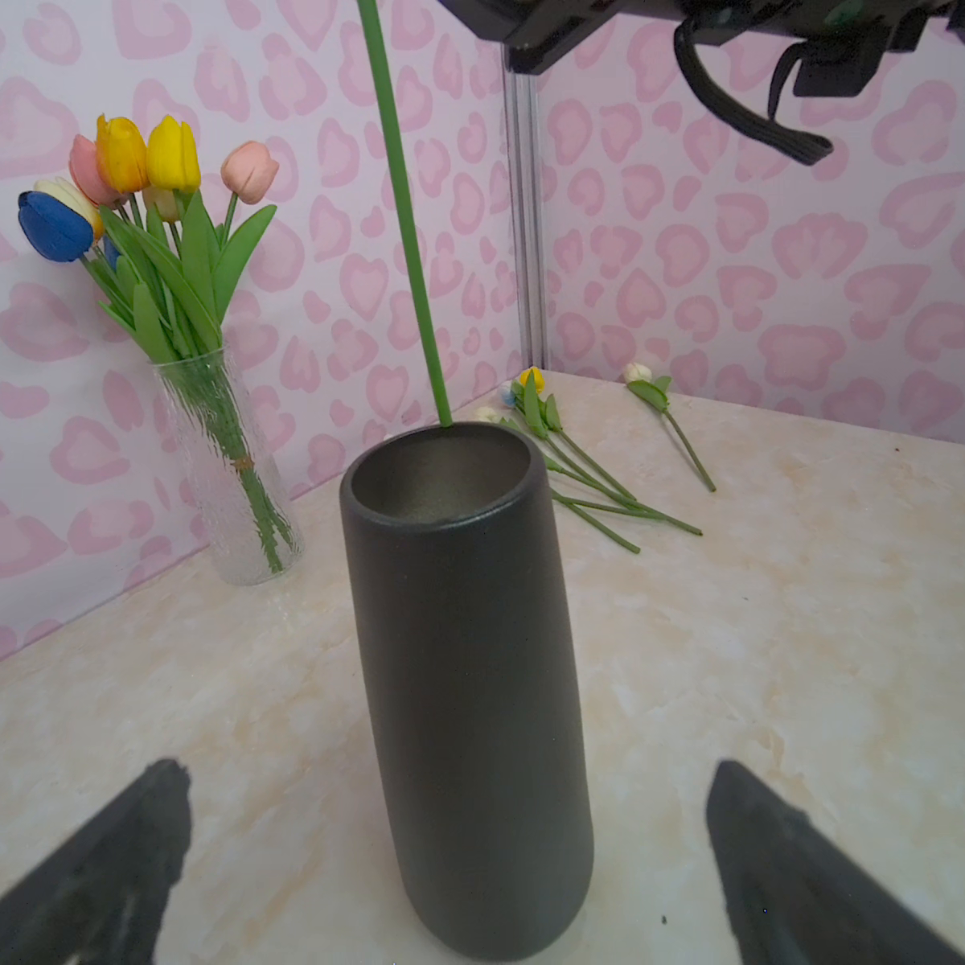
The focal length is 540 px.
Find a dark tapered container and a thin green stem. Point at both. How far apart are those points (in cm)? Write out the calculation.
Dark tapered container: at (442, 497), depth ≈ 21.6 cm
Thin green stem: at (705, 477), depth ≈ 53.3 cm
Offset in the image plane ≈ 26.1 cm
Depth offset = 53.3 - 21.6 = 31.7 cm
Total distance = √(offset in the image plane² + depth offset²) = √(26.1² + 31.7²) = 41.1 cm
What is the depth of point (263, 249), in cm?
57.6
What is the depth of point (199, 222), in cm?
39.3
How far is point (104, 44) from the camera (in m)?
0.451
